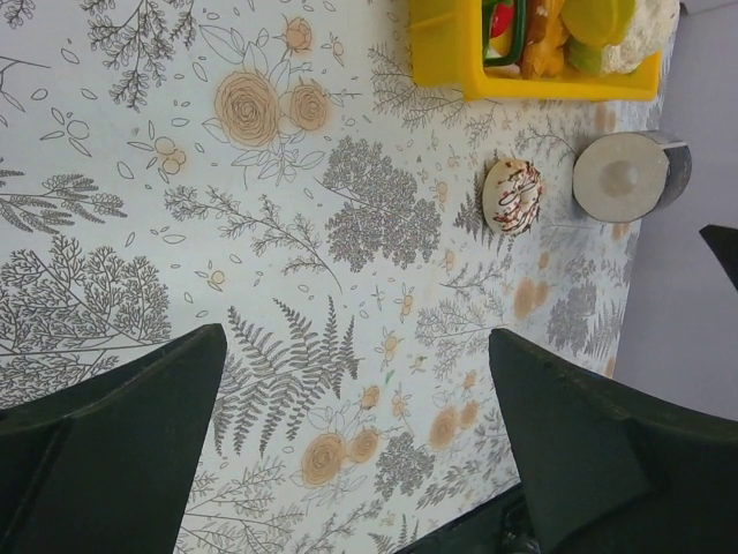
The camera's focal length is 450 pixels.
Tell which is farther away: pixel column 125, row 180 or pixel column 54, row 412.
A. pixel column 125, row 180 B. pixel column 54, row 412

A

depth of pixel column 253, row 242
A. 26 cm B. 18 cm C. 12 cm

A

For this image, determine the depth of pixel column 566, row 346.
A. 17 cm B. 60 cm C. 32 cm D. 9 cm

B

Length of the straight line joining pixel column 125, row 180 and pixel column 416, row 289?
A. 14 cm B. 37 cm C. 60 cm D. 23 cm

D

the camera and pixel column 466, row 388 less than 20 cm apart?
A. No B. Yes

A

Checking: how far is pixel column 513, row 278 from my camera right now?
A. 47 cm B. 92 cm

A

